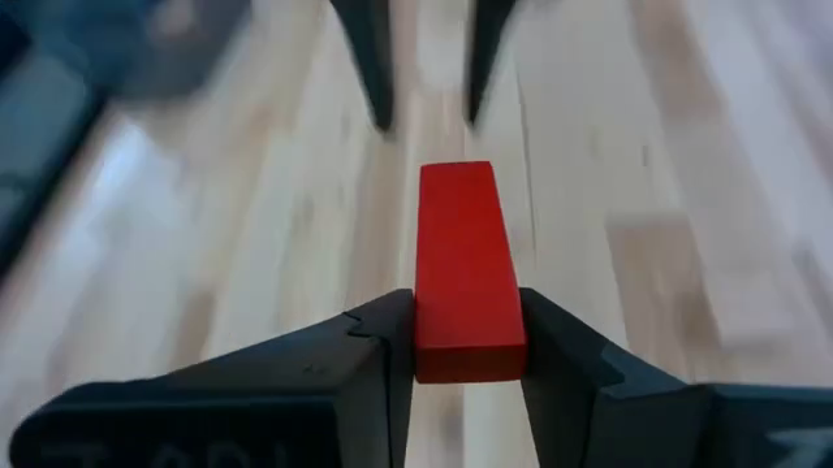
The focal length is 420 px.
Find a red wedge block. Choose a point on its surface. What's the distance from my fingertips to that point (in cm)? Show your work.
Where the fingertips would meet: at (459, 312), depth ≈ 11.0 cm
Red wedge block: at (470, 337), depth ≈ 9.0 cm
Forward = object depth - fingertip depth = 9.0 - 11.0 = -2.0 cm
Right of the fingertips ≈ 0.0 cm
Down from the fingertips ≈ 0.2 cm
Distance = √(forward² + right² + down²) = √((-2.0)² + 0.0² + 0.2²) = 2.0 cm
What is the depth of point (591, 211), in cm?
26.9
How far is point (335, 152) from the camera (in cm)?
35.0
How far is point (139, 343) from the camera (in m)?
0.299
